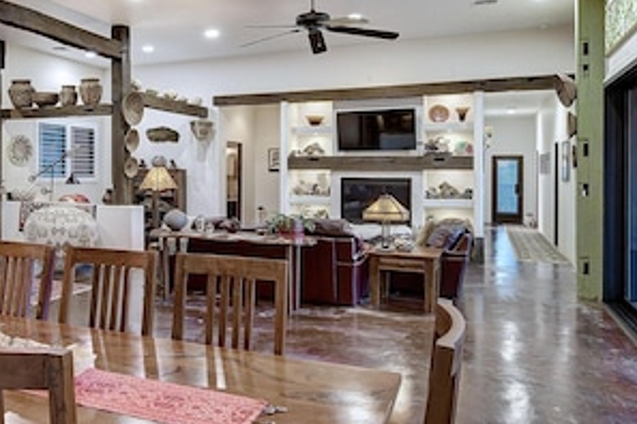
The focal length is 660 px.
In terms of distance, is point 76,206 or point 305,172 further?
point 305,172

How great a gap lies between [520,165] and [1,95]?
13.3m

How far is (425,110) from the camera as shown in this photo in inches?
420

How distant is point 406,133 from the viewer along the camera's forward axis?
10860 millimetres

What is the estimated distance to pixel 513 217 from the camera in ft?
61.5

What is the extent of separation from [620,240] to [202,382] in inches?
238

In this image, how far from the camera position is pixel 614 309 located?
6.84m

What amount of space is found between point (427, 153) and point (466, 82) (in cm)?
114

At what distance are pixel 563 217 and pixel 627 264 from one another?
15.6ft

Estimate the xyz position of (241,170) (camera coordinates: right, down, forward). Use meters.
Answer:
(-1.51, -0.79, 12.65)

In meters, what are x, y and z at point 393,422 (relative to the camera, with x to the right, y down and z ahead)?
(0.37, 1.10, 3.55)

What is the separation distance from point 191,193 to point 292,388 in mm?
9972

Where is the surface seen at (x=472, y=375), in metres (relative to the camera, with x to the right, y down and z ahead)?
(0.95, 1.06, 4.51)

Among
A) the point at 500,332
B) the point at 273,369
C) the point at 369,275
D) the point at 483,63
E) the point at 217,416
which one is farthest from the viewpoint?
the point at 483,63

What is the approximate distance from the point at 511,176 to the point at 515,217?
3.60 ft

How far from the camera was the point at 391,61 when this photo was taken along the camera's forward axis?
34.4ft

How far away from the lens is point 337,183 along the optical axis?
1113 centimetres

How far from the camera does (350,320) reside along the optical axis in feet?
20.0

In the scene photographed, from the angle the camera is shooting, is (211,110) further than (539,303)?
Yes

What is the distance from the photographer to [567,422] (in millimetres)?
3745

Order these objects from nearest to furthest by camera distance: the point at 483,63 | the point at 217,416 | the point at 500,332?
the point at 217,416 → the point at 500,332 → the point at 483,63

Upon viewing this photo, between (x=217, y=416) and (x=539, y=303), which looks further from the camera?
(x=539, y=303)

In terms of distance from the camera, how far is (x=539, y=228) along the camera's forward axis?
1677 cm
